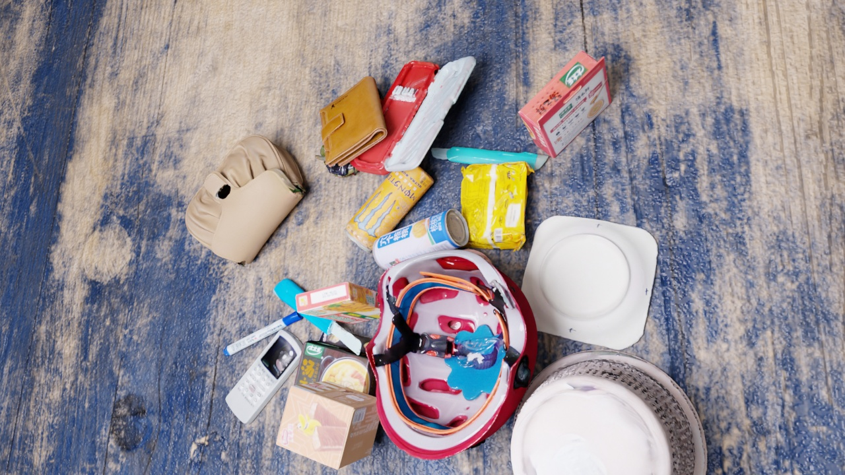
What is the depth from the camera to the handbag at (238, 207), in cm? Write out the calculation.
Opposite edges: (284, 149), (207, 247)
Actual size across the line of sight ≈ 20.1 cm
Size in the image = √((284 − 207)² + (247 − 149)²) = 125 px
Focal length ≈ 610 px
Distance from the camera = focal length × actual size / size in the image = 610 × 20.1 / 125 = 98.1 cm
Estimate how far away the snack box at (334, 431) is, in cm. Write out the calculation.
Opposite edges: (282, 413), (374, 439)
Actual size across the line of sight ≈ 12.4 cm
Size in the image = √((374 − 282)² + (439 − 413)²) = 96 px
Distance from the camera = focal length × actual size / size in the image = 610 × 12.4 / 96 = 78.8 cm
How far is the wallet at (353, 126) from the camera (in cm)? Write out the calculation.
Opposite edges: (371, 77), (328, 165)
Actual size across the line of sight ≈ 14.9 cm
Size in the image = √((371 − 328)² + (165 − 77)²) = 98 px
Distance from the camera = focal length × actual size / size in the image = 610 × 14.9 / 98 = 92.7 cm
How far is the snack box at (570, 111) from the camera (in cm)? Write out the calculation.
Opposite edges: (531, 137), (605, 63)
Actual size across the line of sight ≈ 13.8 cm
Size in the image = √((605 − 531)² + (137 − 63)²) = 105 px
Distance from the camera = focal length × actual size / size in the image = 610 × 13.8 / 105 = 80.2 cm
